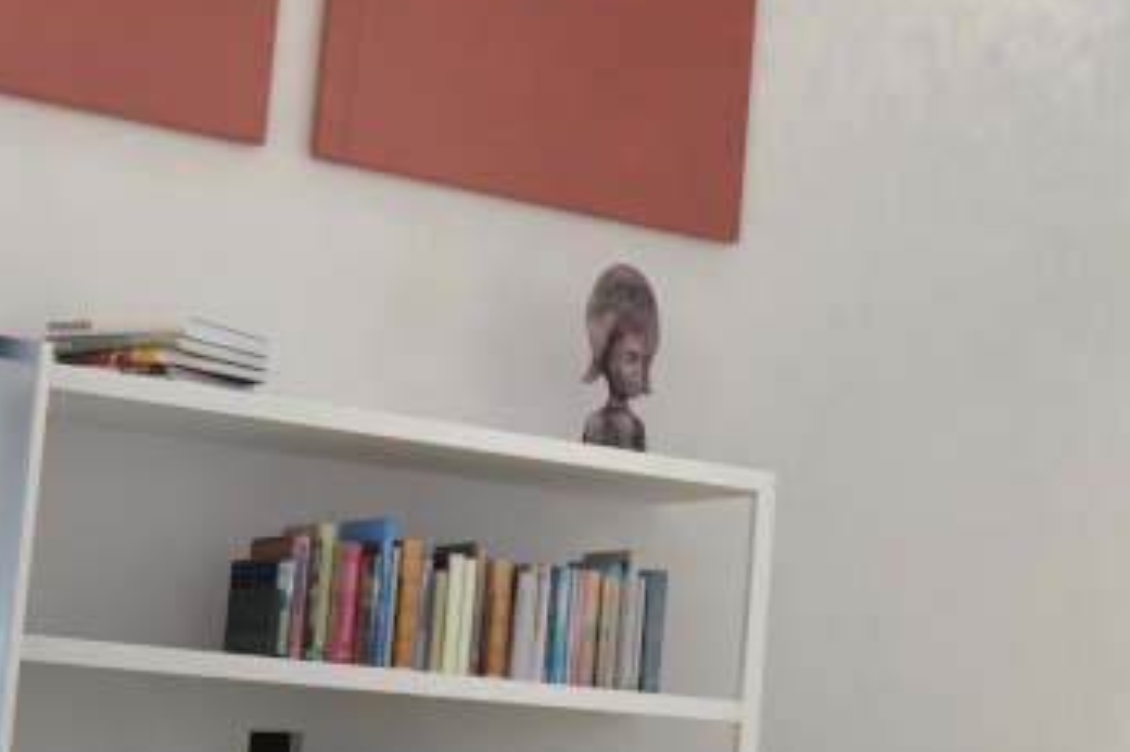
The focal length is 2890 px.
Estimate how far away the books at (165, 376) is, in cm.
527.3
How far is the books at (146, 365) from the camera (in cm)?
526.2
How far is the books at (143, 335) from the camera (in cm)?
528.2
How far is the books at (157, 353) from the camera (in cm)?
527.7
